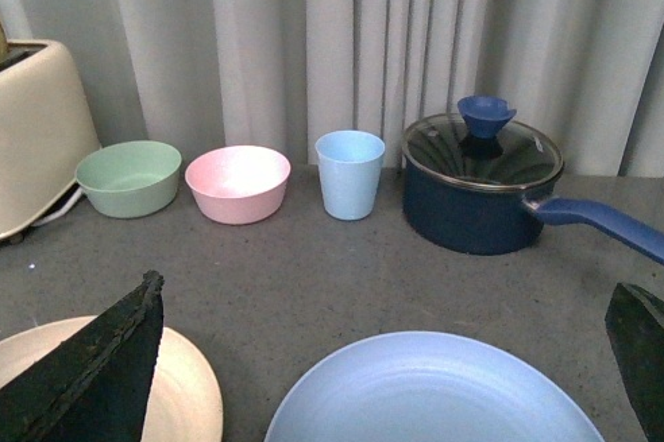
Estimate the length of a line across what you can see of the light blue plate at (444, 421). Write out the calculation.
Physical span ≈ 20.7 cm
Opposite edges: (275, 413), (583, 413)
Span in the image = 583 - 275 = 308 px
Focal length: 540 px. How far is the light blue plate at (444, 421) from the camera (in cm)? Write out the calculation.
Depth = focal length * physical span / span in the image = 540 * 20.7 / 308 = 36.3 cm
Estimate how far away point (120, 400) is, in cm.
8.2
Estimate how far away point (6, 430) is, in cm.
6.2
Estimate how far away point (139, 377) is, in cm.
8.8
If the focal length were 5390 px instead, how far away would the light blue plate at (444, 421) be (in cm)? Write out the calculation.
Depth = focal length * physical span / span in the image = 5390 * 20.7 / 308 = 362.2 cm
